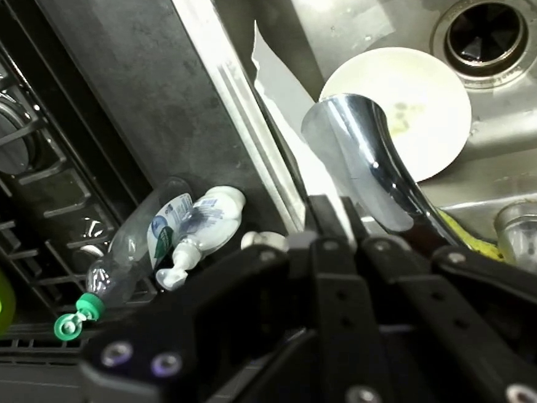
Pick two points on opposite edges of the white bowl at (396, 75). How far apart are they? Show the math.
Actual size: about 16.6 cm
Edge pixels: (354, 57), (461, 148)
Size in the image = sqrt((461 - 354)^2 + (148 - 57)^2) = 140 px
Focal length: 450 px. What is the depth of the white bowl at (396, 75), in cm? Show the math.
Depth = focal length * actual size / size in the image = 450 * 16.6 / 140 = 53.4 cm
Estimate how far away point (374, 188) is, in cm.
30.7
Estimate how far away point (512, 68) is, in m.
0.540
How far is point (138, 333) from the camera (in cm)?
9.1
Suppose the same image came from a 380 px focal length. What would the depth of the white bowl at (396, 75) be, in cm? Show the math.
Depth = focal length * actual size / size in the image = 380 * 16.6 / 140 = 45.1 cm
